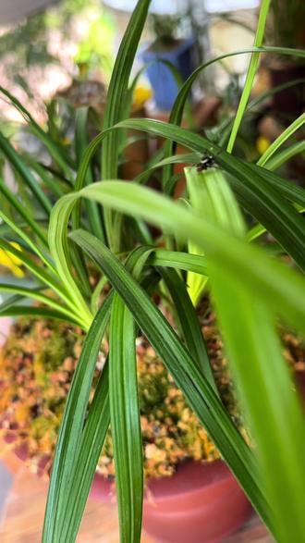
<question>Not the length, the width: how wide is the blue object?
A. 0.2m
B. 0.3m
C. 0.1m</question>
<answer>C</answer>
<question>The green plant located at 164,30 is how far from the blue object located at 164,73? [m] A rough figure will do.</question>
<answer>0.1m</answer>
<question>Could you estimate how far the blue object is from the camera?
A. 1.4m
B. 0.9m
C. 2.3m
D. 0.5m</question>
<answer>A</answer>
